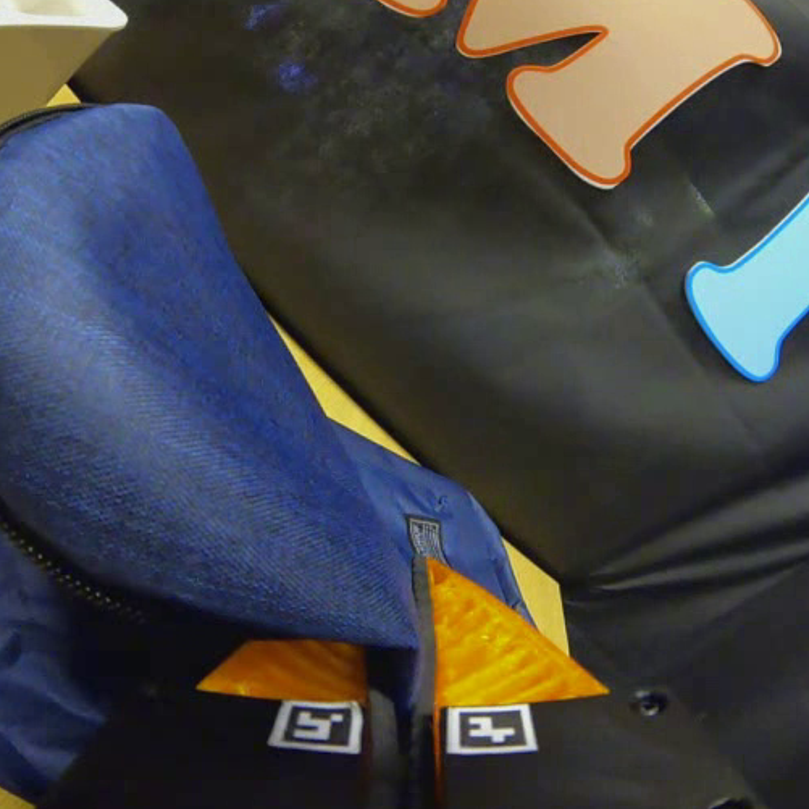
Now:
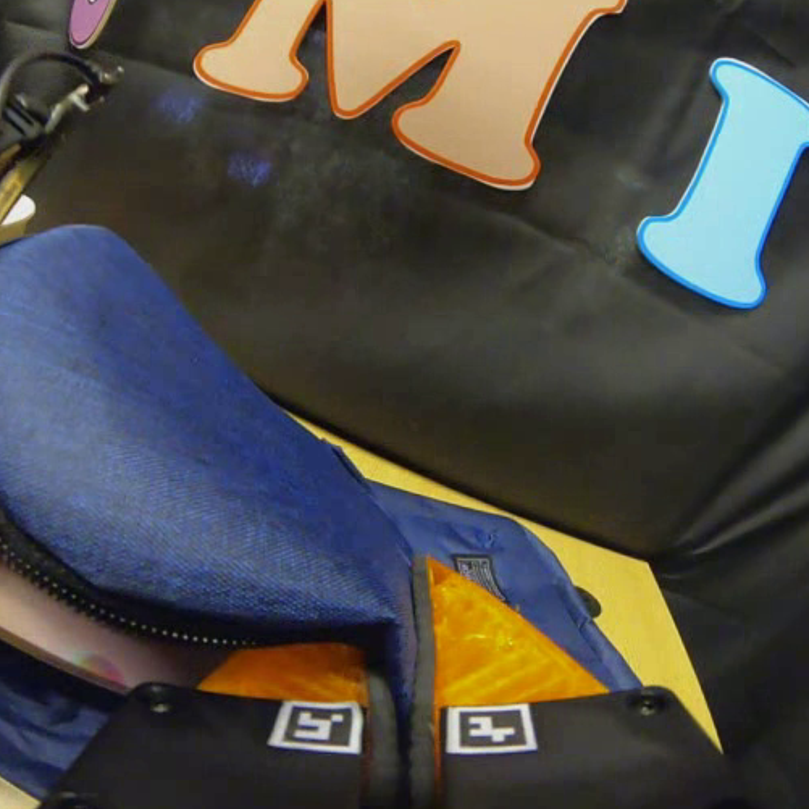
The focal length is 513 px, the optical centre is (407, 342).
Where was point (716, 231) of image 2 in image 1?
[757, 299]
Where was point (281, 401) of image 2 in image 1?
[270, 306]
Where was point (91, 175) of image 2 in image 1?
[170, 22]
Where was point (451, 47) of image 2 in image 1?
[596, 32]
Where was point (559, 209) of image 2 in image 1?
[626, 221]
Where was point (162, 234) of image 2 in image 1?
[220, 106]
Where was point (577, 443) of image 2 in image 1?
[542, 448]
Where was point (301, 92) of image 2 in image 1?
[431, 15]
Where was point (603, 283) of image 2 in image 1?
[637, 306]
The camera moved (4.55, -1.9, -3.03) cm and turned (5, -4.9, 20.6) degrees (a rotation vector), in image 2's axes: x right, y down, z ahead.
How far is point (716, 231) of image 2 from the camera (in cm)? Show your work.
Same point in image 1: (757, 299)
Lens distortion: too large to triangulate
Estimated depth ≈ 44.8 cm
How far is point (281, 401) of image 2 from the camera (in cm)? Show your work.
Same point in image 1: (270, 306)
Lens distortion: too large to triangulate
Estimated depth ≈ 54.9 cm
